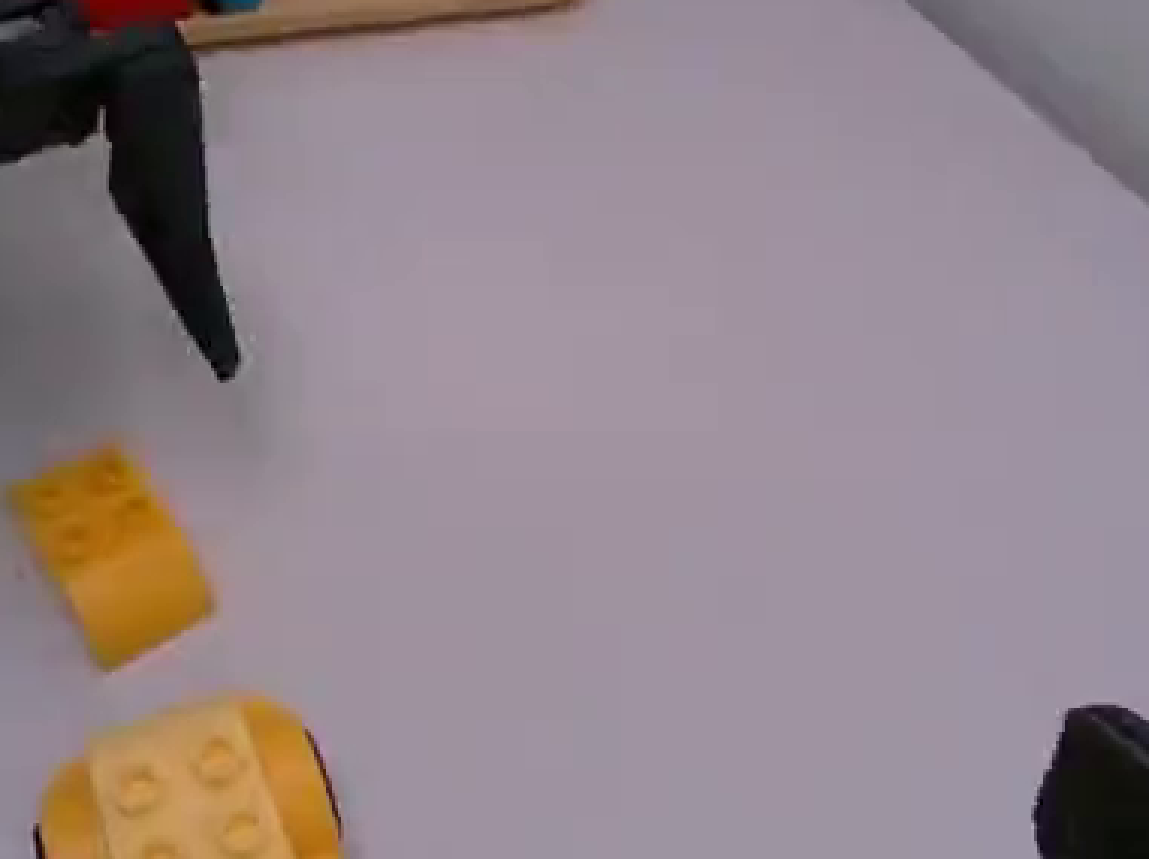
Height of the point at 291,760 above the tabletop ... 3.2 cm
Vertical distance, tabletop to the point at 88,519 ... 1.9 cm
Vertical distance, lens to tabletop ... 26.6 cm
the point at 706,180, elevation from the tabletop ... 0.0 cm
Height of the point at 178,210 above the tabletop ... 8.5 cm
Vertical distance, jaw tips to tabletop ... 17.6 cm
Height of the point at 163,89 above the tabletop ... 10.7 cm
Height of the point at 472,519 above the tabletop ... 0.0 cm
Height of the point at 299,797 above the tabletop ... 3.0 cm
